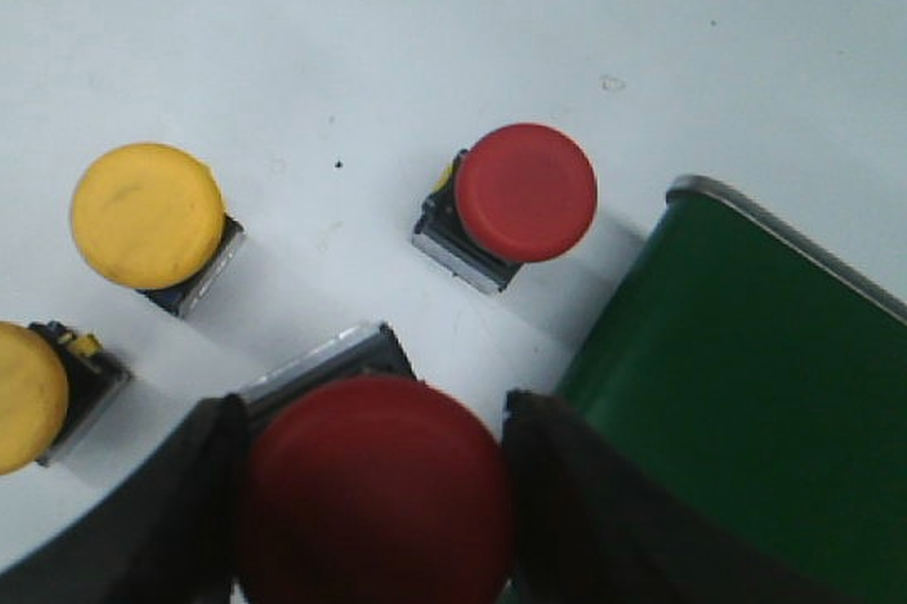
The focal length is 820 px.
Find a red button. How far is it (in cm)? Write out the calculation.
Pixel: (526, 179)
Opposite edges: (456, 193), (596, 193)
Size in pixels = 596 - 456 = 140 px
Real size: about 3.8 cm
Depth = focal length * real size / size in pixels = 820 * 3.8 / 140 = 22.3 cm
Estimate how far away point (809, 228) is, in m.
0.309
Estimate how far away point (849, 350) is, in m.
0.230
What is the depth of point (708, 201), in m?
0.232
